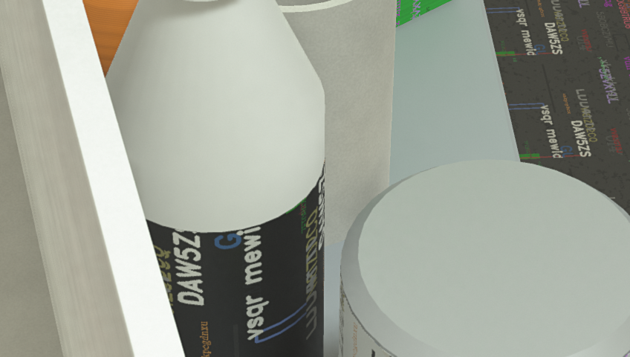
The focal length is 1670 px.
The depth at point 145,166 is 38.7 centimetres.
The distance between the lens and point 279,64 is 38.4 centimetres.
Of point 352,285 and point 625,121, the one with the larger depth is point 625,121.
The depth of point 286,60 is 38.6 centimetres.
From the viewpoint of this photo, point 511,303 is 37.4 centimetres away.
Point 554,279 is at a depth of 37.9 centimetres.
A straight line from point 279,64 to point 511,303 would be 7.6 centimetres long.
